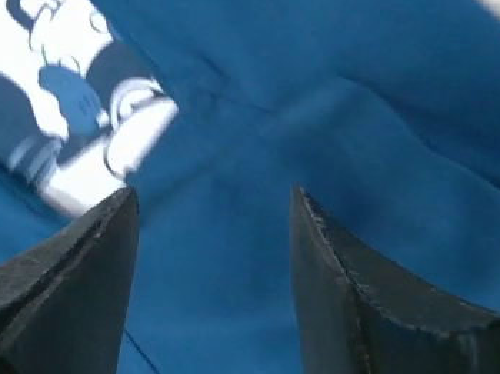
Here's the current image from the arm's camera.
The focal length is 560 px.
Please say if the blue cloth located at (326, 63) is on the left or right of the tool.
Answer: Right.
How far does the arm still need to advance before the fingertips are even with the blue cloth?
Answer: About 67 mm.
